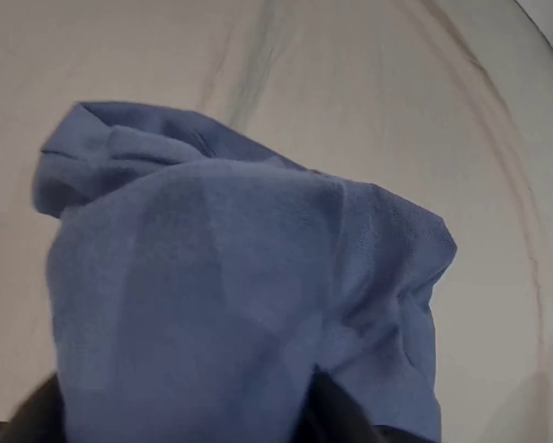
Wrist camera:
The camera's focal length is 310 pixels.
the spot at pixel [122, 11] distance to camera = 156 mm
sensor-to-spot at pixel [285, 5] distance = 214 mm
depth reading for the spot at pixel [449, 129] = 256 mm
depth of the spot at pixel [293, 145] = 180 mm
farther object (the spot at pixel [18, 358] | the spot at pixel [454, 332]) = the spot at pixel [454, 332]
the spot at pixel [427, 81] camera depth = 263 mm
